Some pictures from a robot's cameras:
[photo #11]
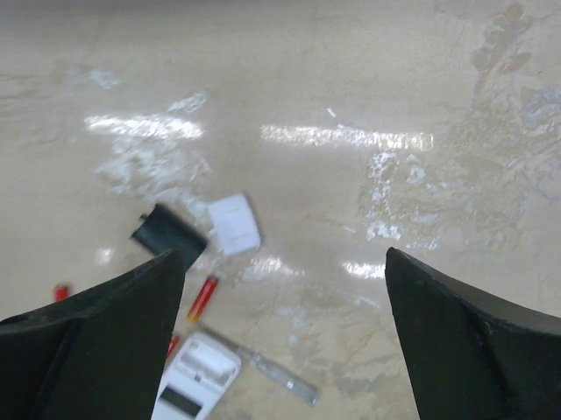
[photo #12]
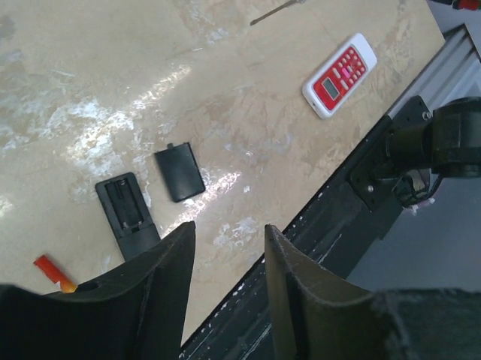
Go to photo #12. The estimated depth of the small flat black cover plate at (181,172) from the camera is 30.6 cm.
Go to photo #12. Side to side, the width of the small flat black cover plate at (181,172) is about 3.8 cm.
